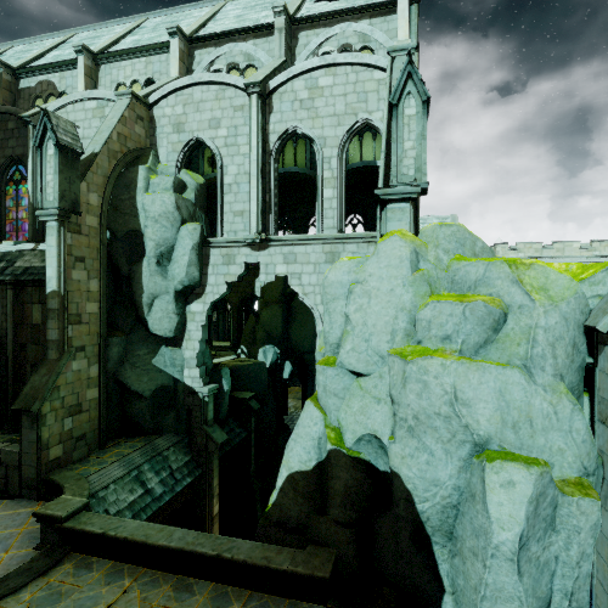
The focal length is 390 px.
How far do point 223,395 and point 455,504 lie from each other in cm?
1321

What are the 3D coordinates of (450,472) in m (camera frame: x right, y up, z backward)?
(2.79, -3.19, -7.39)

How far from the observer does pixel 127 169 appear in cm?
1678

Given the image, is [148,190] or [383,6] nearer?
[148,190]

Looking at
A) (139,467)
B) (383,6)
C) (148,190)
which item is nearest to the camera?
(139,467)

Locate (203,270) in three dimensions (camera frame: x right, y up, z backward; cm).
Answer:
(-437, 149, -1707)

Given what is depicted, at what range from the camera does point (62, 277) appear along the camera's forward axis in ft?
45.1

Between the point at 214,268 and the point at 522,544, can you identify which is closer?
the point at 522,544

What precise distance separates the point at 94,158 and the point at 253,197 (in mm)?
6136

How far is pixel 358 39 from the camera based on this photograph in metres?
18.6

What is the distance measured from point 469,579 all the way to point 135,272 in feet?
49.3

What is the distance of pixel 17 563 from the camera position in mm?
10028

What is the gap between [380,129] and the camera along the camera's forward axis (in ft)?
49.8

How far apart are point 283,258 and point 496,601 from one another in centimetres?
1242

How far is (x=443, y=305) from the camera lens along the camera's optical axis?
8.16 metres

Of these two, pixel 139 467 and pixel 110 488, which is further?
pixel 139 467

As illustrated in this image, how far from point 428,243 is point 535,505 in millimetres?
5891

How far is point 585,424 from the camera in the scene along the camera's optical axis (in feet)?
23.7

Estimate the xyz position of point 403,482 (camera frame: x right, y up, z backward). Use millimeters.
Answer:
(2067, -3685, -8097)

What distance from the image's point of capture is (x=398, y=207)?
33.5 ft

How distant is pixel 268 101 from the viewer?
53.7ft

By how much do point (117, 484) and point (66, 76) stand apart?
23348 mm

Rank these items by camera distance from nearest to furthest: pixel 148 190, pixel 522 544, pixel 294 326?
pixel 522 544 < pixel 148 190 < pixel 294 326
